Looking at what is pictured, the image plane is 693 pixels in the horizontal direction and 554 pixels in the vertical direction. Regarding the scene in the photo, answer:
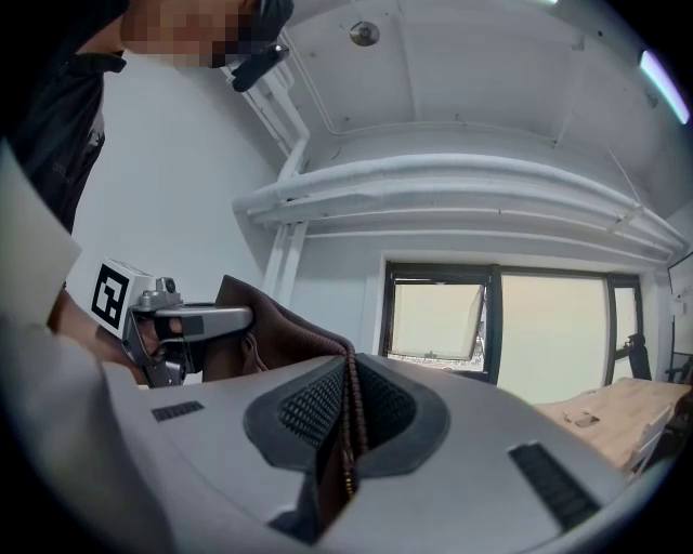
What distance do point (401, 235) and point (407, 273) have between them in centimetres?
34.3

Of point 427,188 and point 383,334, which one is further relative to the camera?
point 383,334

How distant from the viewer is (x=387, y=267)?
1.41 meters

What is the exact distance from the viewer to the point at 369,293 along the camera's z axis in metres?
1.13

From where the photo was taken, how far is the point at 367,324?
3.529ft

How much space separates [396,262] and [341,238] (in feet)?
1.69

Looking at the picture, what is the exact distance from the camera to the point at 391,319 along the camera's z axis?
1303mm

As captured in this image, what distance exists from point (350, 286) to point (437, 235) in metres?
0.73

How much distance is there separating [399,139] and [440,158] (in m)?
1.05

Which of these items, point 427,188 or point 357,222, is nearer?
point 427,188

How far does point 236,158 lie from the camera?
3.511 ft

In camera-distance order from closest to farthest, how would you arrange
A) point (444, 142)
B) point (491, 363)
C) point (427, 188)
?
point (427, 188) < point (491, 363) < point (444, 142)

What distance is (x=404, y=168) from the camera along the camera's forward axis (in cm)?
68.5

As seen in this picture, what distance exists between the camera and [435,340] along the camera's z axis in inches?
53.24

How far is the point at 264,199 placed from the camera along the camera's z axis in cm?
101.9

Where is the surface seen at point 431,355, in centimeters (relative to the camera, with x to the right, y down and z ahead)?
(75.8, 74.6, 135.6)

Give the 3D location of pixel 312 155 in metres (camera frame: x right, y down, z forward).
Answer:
(-0.438, -1.396, 1.626)

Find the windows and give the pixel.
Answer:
(541, 324)
